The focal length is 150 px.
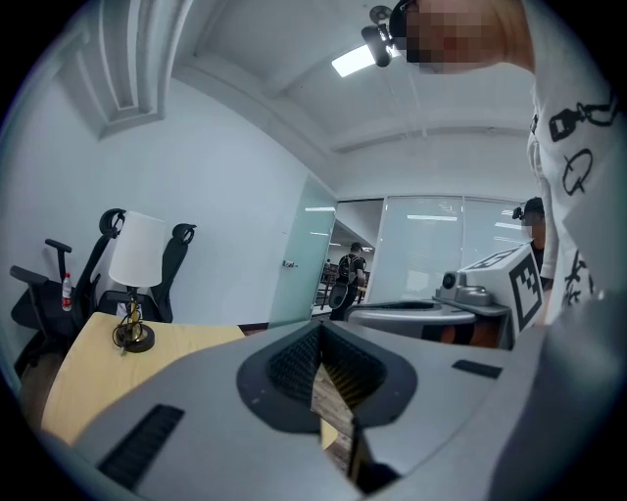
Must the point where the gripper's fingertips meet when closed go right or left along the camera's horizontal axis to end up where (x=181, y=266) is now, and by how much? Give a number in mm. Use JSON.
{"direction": "left", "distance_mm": 1266}

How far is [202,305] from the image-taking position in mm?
1262

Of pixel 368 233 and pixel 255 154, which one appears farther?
pixel 368 233

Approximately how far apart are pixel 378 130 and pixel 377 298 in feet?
8.328

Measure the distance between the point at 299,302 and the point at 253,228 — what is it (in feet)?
4.312

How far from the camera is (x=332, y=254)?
159.37 inches

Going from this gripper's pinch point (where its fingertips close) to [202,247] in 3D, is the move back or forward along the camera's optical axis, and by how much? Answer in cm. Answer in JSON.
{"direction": "forward", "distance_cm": 112.8}

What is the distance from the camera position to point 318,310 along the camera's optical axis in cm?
301.5

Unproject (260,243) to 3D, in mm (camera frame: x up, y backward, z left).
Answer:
(75, -1702, 666)

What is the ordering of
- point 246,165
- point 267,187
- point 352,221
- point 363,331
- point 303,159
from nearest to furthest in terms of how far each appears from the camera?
1. point 363,331
2. point 246,165
3. point 267,187
4. point 303,159
5. point 352,221

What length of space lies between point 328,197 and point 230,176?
62.51 inches

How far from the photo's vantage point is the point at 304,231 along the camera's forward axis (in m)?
2.175

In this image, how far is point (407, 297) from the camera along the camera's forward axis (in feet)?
5.295

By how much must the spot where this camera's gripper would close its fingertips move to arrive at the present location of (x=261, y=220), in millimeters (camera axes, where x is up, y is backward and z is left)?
(396, -1570, 659)

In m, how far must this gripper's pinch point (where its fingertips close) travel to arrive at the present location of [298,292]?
2.178

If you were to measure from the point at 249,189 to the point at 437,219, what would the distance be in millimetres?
2304

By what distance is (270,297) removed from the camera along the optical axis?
186.7cm

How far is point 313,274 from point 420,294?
155.4cm

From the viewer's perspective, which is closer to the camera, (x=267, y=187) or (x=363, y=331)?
(x=363, y=331)

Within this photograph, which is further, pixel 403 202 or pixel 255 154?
pixel 403 202

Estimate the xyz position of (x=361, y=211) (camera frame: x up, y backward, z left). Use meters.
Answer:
(0.811, -3.053, -0.968)

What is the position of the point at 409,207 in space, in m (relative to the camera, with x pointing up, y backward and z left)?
(0.572, -1.796, -1.290)

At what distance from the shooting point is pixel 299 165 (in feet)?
6.536

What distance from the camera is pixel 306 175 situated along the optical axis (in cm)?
208.7

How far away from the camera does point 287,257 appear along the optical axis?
78.97 inches

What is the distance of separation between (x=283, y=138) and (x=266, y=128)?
285mm

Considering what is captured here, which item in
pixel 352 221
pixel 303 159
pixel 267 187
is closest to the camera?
pixel 267 187
